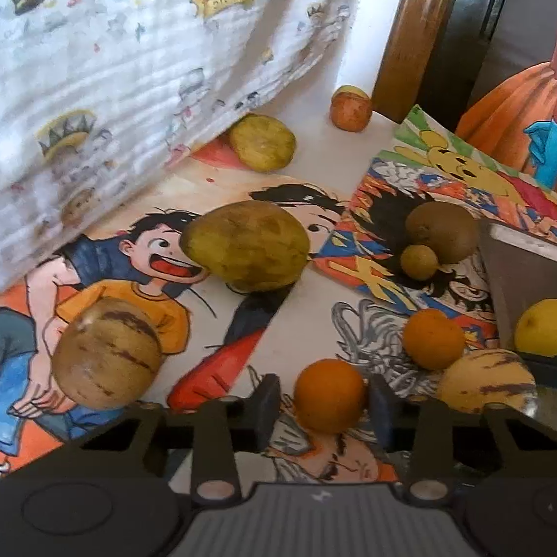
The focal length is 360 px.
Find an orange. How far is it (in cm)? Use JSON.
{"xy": [328, 390], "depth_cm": 14.7}
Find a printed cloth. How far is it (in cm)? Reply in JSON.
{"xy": [73, 74], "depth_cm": 11.3}
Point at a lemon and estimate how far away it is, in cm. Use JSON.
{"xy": [552, 328], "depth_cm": 19.4}
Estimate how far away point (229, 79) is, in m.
0.244
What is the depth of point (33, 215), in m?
0.129
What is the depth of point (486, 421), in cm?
8.3
